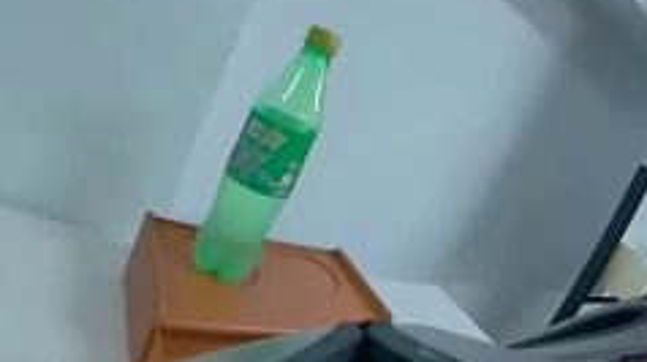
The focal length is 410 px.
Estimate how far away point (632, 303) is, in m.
0.207
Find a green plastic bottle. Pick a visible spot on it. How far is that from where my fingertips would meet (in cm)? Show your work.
Where the fingertips would meet: pixel (378, 317), depth ≈ 11.0 cm
Green plastic bottle: pixel (284, 121), depth ≈ 32.3 cm
Forward = object depth − fingertip depth = 32.3 − 11.0 = 21.3 cm
Right of the fingertips ≈ -6.1 cm
Down from the fingertips ≈ -6.0 cm
Distance = √(forward² + right² + down²) = √(21.3² + (-6.1)² + (-6.0)²) = 23.0 cm
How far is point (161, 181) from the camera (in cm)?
44.2
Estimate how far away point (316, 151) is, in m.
0.739
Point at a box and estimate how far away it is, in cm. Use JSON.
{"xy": [180, 314], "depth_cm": 28.2}
